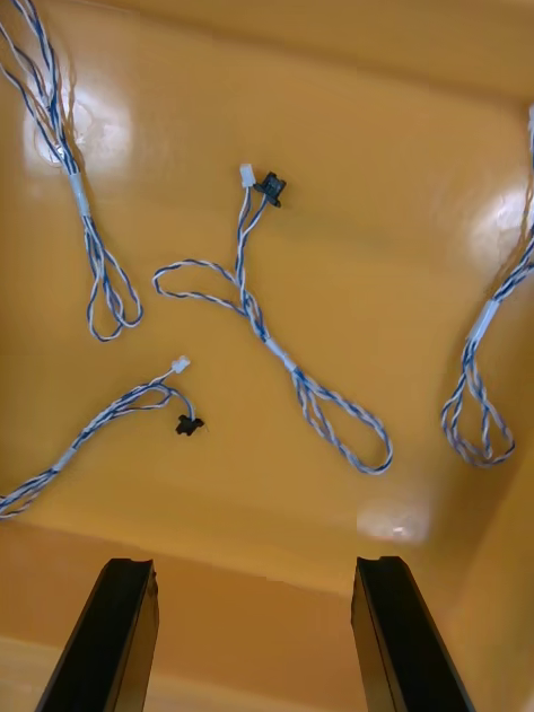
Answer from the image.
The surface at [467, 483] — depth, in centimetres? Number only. 23.7
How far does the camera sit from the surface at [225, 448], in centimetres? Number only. 23.7
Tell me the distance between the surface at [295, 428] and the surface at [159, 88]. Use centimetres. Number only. 16.8
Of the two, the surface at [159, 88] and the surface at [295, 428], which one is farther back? surface at [295, 428]
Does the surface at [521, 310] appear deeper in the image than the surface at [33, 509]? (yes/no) no
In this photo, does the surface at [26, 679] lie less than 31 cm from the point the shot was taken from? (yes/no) yes
